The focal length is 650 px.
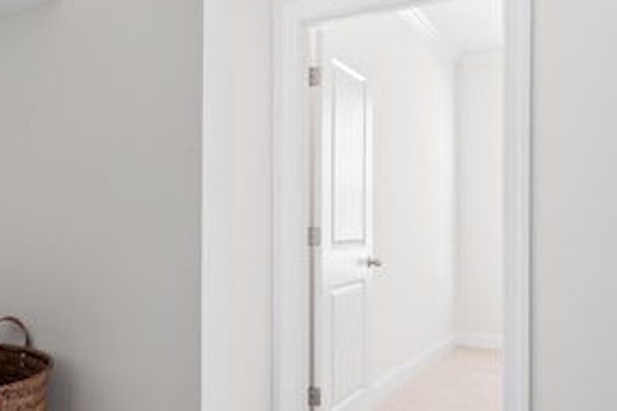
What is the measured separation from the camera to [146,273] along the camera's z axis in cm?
131

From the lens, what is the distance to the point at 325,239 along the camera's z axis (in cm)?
291

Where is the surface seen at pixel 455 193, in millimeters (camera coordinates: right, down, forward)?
(1245, -92, 6210)

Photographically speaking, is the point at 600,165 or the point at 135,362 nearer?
the point at 135,362

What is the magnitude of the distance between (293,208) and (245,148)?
0.35 m

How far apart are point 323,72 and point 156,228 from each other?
5.77 feet

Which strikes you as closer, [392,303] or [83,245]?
[83,245]

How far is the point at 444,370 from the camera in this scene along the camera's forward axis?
5.10 metres

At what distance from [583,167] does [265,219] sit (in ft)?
3.72

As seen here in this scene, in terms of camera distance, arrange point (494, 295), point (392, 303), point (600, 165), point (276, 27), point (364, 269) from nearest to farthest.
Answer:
point (600, 165)
point (276, 27)
point (364, 269)
point (392, 303)
point (494, 295)

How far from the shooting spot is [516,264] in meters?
2.42

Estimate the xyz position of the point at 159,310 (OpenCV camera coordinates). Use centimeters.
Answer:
(-31, 21, 129)

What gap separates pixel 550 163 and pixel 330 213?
913mm

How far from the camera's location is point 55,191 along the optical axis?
4.65 ft

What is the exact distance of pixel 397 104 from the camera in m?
4.51

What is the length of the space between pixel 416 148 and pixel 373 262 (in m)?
1.67

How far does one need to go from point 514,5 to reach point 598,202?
72cm

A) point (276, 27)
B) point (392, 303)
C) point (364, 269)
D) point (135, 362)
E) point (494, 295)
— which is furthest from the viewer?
point (494, 295)

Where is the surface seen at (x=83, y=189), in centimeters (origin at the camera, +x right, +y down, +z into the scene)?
(-50, -4, 138)

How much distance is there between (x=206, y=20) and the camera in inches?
50.7

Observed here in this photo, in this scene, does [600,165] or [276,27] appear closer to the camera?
[600,165]

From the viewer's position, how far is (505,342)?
8.05 feet

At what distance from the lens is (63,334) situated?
1394 mm
